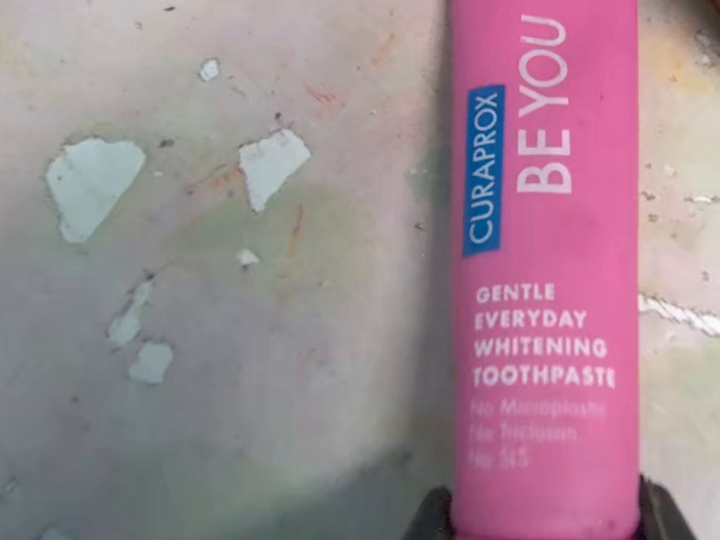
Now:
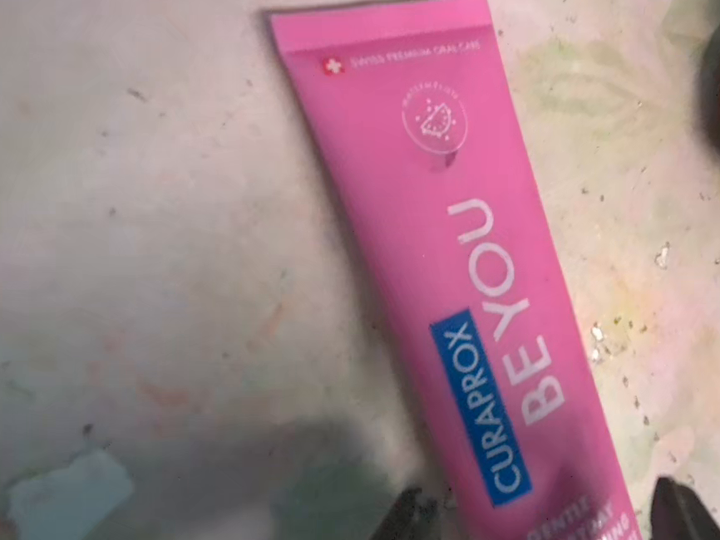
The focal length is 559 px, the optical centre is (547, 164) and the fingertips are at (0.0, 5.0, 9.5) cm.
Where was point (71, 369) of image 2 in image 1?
[265, 79]
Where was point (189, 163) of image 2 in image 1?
out of view
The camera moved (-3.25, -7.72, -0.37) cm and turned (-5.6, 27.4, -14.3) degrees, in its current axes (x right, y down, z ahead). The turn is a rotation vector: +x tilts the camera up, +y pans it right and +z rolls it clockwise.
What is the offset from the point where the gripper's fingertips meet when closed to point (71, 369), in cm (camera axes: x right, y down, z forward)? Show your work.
Same point in image 1: (265, 79)
Lens distortion: small
With the camera's turn undone = (265, 79) rotated by (5.6, -27.4, 14.3) degrees = (-180, -189)
Disparity in y = -189 - 369 = -558 px
Pixels from centre = -189 - 164 = -353 px
Depth = (focal length * move down - pixels from centre * move ahead) / disparity = (559 * (-7.72) - (-353) * (-0.37)) / (-558) = (-4315.48 - 130.61) / (-558) = -4446.09 / (-558) = 8.0 cm
Right of the camera ≈ -6.8 cm
Down from the camera ≈ 2.7 cm
From the fingertips = (right, down, depth) - fingertips = (-6.8, 2.7, 8.0) - (0.0, 5.0, 9.5) = (-6.8, -2.3, -1.5) cm
Between the fingers? no
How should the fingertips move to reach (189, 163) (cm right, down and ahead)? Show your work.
Same point in image 1: out of view, so can't triangulate
Depth ≈ 9.4 cm
Right of the camera = (x - centre x) * depth / focal length = (189 - 547) * 9.4 / 559 = -6.0 cm
Down from the camera = (y - centre y) * depth / focal length = (163 - 164) * 9.4 / 559 = 0.0 cm
From the fingertips = (right, down, depth) - fingertips = (-6.0, 0.0, 9.4) - (0.0, 5.0, 9.5) = (-6.0, -5.0, -0.1) cm
Between the fingers? no
